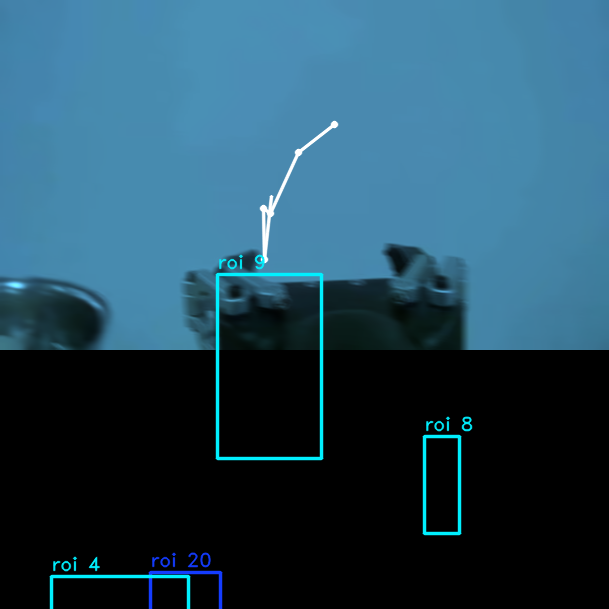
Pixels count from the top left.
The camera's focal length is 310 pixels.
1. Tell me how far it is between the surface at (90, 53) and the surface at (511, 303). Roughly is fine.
about 73cm
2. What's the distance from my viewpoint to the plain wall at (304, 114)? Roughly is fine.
about 47cm
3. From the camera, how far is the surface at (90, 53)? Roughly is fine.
about 49cm
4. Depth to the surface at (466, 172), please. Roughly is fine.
about 44cm
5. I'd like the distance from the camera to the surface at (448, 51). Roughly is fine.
about 43cm
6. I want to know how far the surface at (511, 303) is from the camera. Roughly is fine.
about 44cm
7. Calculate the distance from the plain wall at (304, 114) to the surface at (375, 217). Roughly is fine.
about 19cm
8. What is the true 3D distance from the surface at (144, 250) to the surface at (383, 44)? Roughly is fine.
about 49cm
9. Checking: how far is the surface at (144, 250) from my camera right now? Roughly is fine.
about 51cm
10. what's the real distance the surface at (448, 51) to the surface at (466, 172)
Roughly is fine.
about 17cm
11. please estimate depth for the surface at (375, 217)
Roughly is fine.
about 47cm
